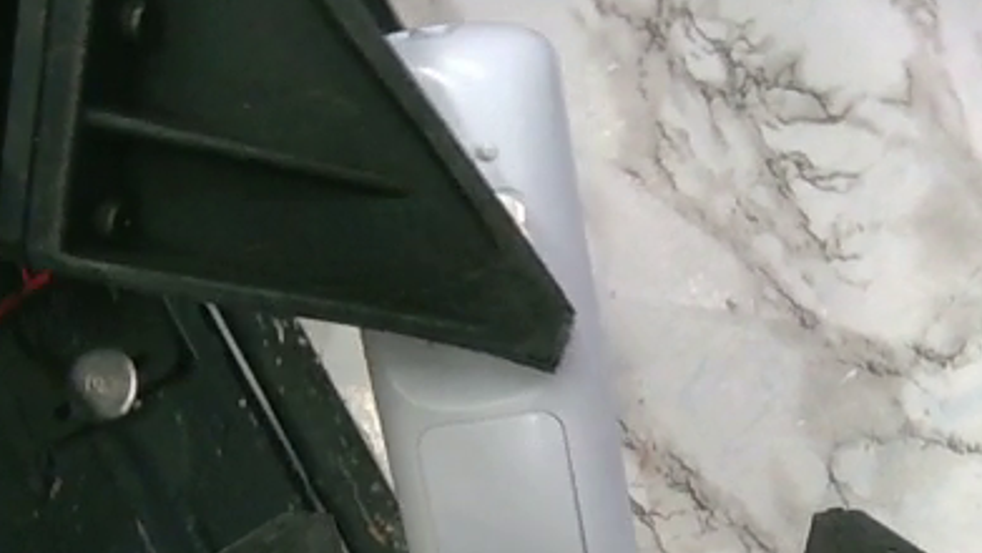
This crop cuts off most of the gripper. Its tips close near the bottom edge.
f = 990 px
> The white remote control: how far in front of the fingers, along the direction the hand points? Give it in cm.
2.9 cm
> Give the horizontal offset in the image from the fingertips to the white remote control. Give it in cm.
left: 1.4 cm
